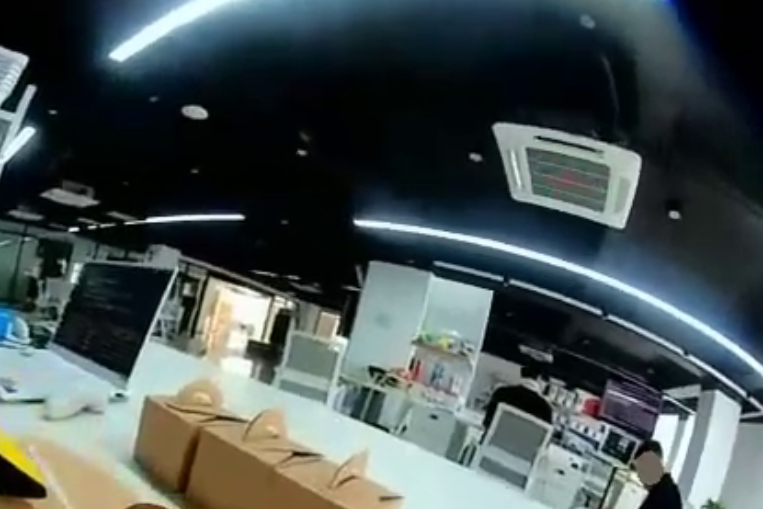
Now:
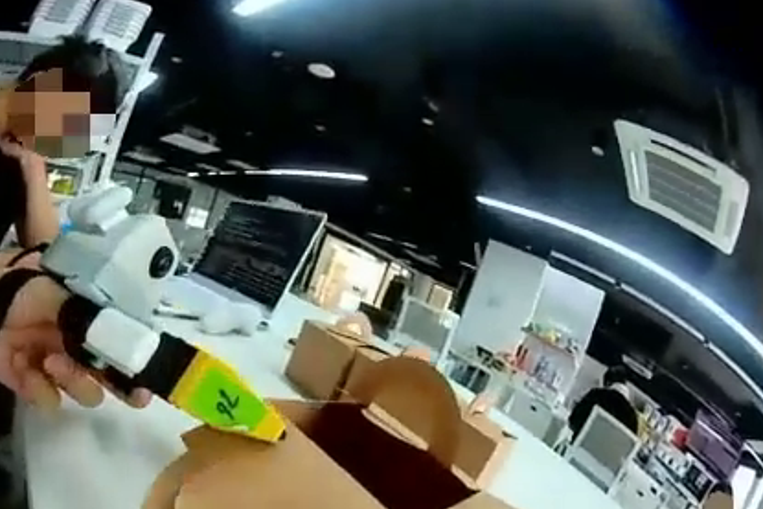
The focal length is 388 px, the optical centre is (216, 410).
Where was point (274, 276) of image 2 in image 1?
[127, 341]
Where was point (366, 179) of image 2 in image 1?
[243, 217]
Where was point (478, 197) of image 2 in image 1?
[356, 221]
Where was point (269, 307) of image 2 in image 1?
[124, 376]
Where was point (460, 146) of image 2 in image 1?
[335, 172]
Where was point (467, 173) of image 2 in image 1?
[344, 198]
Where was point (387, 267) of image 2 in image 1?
[271, 301]
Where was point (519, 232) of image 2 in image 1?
[400, 248]
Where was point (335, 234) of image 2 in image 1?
[218, 275]
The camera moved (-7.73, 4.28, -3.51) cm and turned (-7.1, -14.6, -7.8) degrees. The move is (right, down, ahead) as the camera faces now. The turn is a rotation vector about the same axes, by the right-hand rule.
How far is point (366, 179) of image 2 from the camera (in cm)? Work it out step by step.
Same point in image 1: (243, 217)
Lens distortion: too large to triangulate
Depth ≈ 414.3 cm
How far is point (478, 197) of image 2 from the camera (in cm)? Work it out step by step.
Same point in image 1: (356, 221)
Lens distortion: too large to triangulate
Depth ≈ 306.9 cm
